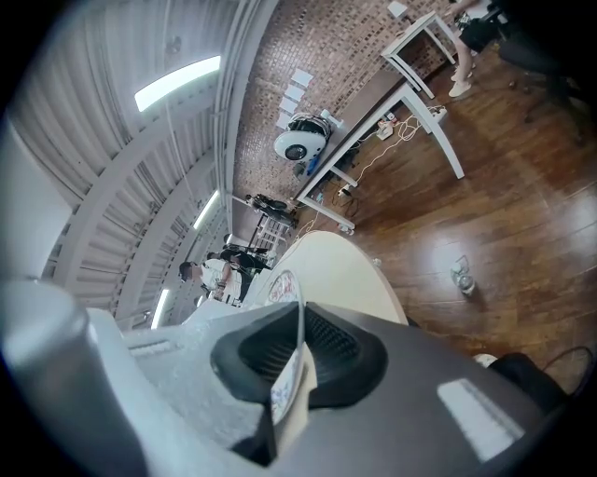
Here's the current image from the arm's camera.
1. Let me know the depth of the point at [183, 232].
3.36 meters.
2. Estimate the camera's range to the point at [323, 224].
2.28 meters.
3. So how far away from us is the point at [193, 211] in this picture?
3.48 meters.
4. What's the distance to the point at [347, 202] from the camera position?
1.82 meters.
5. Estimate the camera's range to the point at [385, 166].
1.34 meters.
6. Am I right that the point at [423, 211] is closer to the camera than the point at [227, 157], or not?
Yes.
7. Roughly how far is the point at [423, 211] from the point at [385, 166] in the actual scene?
0.81 meters.
